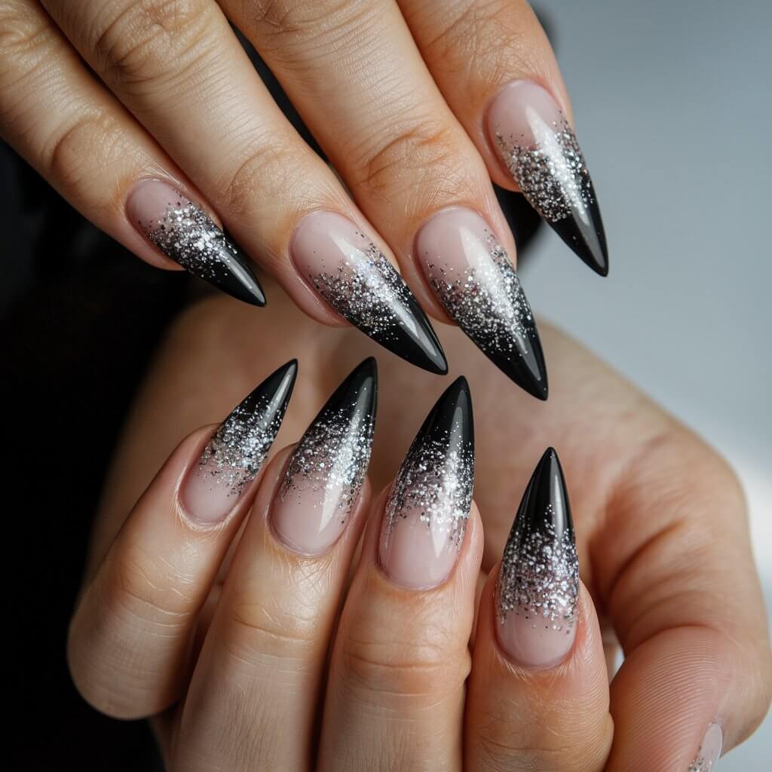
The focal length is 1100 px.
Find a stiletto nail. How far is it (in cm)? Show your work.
Location: (539, 573)
Edges: (533, 667), (549, 448)
Span in pixels = sqrt((549 - 533)**2 + (667 - 448)**2) = 220 px
Physical span ~ 2.7 cm
Depth = focal length * physical span / span in pixels = 1100 * 2.7 / 220 = 13.5 cm
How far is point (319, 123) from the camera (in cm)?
14.6
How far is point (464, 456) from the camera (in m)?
0.140
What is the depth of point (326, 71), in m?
0.142
